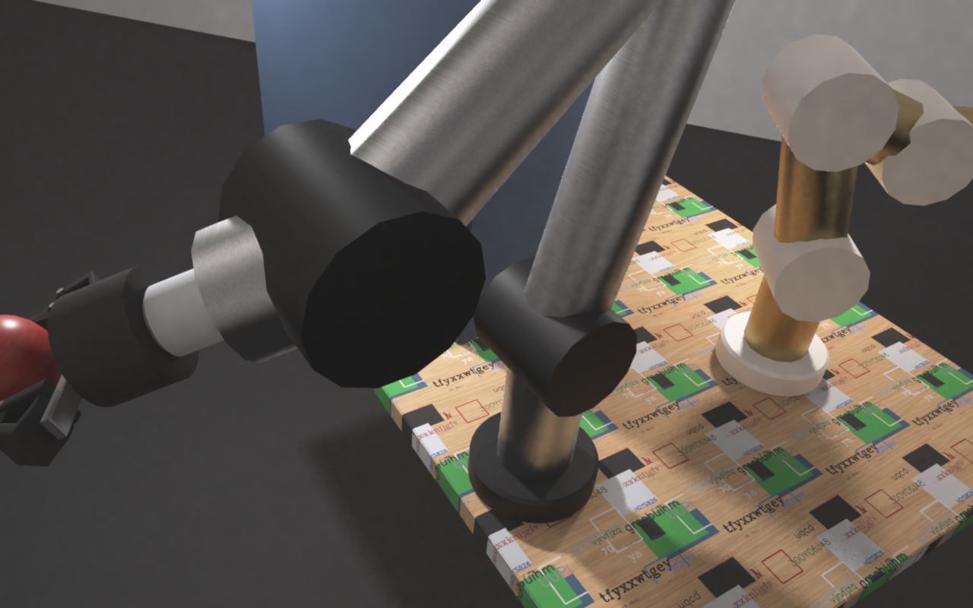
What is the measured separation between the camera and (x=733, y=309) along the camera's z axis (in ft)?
3.67

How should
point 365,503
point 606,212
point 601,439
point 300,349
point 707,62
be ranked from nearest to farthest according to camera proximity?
point 300,349 < point 707,62 < point 606,212 < point 601,439 < point 365,503

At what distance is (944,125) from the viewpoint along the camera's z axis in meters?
0.82

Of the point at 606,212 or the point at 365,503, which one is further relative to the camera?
the point at 365,503

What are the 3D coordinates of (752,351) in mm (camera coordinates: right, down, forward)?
(337, 60, 991)

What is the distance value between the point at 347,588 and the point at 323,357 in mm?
1203

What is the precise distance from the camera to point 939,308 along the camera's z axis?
235.2 cm

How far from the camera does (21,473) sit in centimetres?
161.3

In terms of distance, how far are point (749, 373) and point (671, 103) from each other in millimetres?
490

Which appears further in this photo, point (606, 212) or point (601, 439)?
point (601, 439)

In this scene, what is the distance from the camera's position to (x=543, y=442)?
2.502ft

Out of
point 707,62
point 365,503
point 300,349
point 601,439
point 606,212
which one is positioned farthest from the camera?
point 365,503

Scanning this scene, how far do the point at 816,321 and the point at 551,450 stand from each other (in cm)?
37.5

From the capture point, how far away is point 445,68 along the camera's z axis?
0.42 m

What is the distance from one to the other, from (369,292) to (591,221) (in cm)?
30.0

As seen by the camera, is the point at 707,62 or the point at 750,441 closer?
the point at 707,62

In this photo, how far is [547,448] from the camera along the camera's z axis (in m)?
0.77

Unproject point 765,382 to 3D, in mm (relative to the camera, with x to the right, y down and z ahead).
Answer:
(345, 97, 968)

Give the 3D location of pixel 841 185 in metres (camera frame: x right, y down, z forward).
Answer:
(0.377, -0.126, 0.833)

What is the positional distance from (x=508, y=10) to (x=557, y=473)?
500mm

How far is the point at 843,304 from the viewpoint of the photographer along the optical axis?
90.1 cm

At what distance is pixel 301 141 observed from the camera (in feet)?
1.36

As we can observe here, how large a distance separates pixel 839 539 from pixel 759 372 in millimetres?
223
